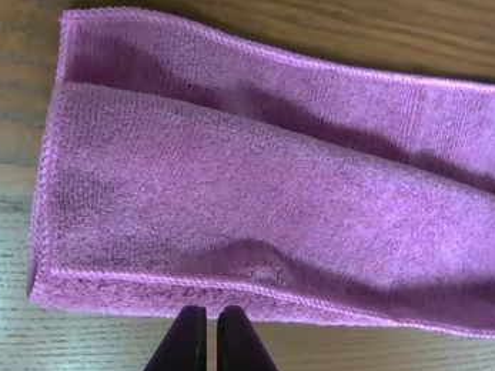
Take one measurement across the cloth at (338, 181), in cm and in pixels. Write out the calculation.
True span: about 11.9 cm
Opposite edges: (324, 322), (350, 67)
Span in the image = sqrt((350 - 324)^2 + (322 - 67)^2) = 256 px
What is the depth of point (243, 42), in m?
0.191
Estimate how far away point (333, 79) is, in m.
0.205
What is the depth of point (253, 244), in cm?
19.8
